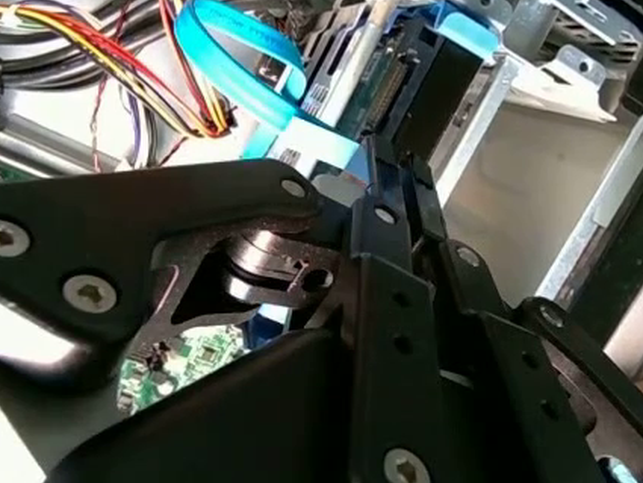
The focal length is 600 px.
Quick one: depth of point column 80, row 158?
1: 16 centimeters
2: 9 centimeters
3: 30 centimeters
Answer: 3: 30 centimeters
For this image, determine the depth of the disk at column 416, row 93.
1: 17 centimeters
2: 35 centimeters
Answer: 1: 17 centimeters
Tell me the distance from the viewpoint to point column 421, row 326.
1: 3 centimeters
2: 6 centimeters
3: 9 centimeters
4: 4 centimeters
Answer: 3: 9 centimeters
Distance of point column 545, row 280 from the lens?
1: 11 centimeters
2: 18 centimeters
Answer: 2: 18 centimeters
